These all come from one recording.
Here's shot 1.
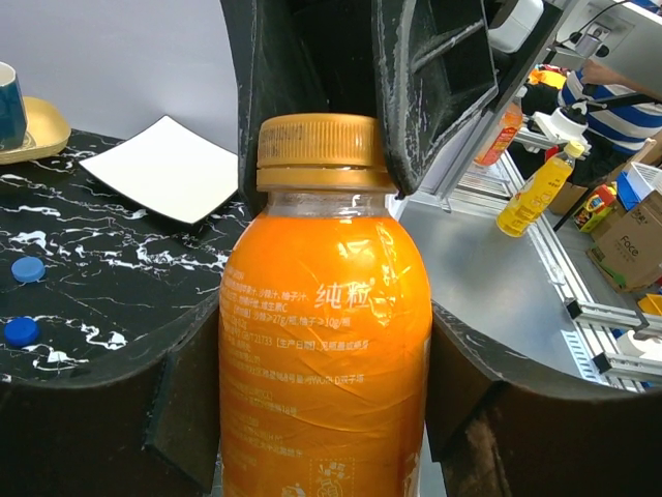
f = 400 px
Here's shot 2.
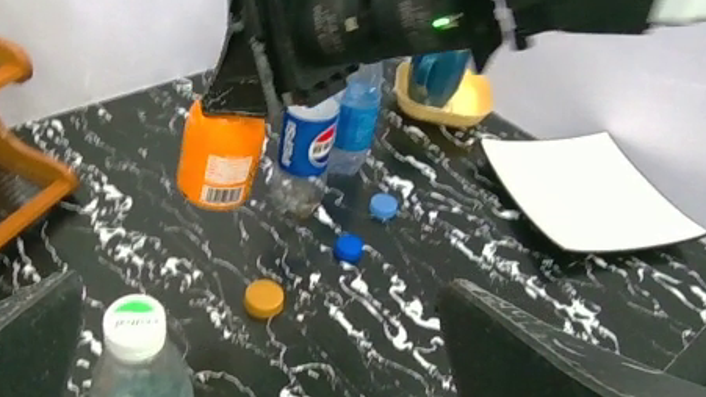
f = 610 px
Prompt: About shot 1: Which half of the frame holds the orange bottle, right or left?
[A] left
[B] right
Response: [B]

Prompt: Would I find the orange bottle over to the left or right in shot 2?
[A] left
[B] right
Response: [A]

